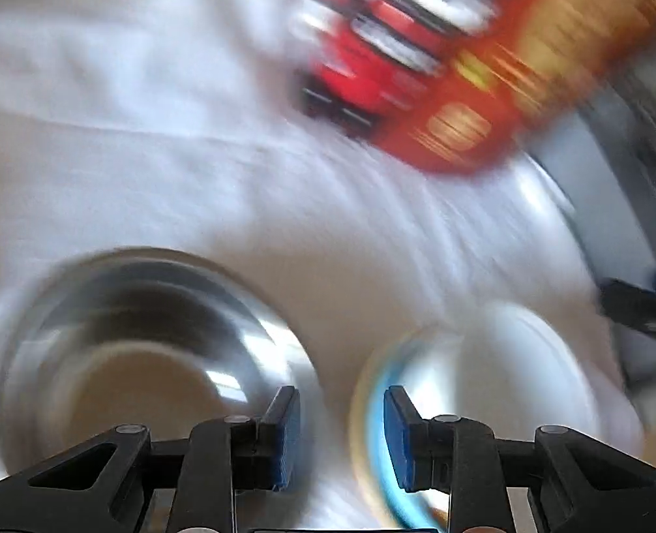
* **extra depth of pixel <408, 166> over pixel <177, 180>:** 14.5 centimeters
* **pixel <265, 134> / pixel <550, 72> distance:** 25.7 centimeters
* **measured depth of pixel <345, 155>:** 44.9 centimeters
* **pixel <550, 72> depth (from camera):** 37.4 centimeters
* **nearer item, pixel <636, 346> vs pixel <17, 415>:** pixel <17, 415>
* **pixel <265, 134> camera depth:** 40.5 centimeters
